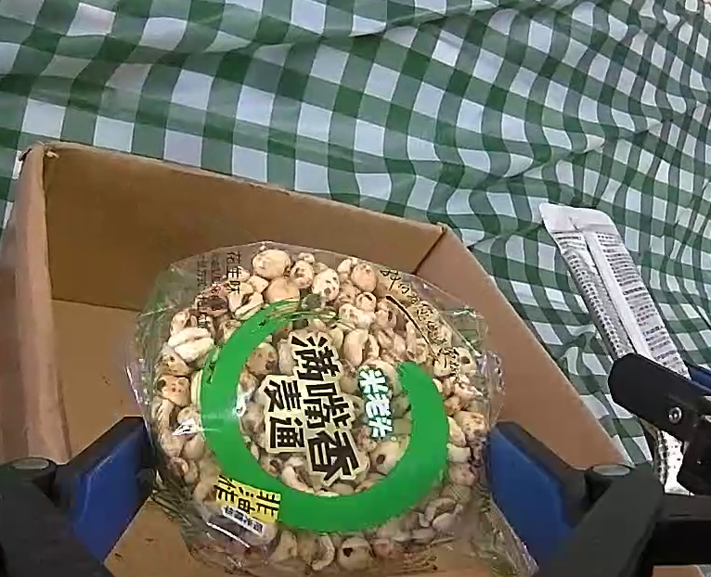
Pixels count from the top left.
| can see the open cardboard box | Yes. |
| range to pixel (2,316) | 11 inches. |
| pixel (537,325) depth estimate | 29 inches. |
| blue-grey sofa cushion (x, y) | Not in view. |
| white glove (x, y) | Not in the image. |
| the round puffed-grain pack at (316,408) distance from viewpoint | 5 inches. |
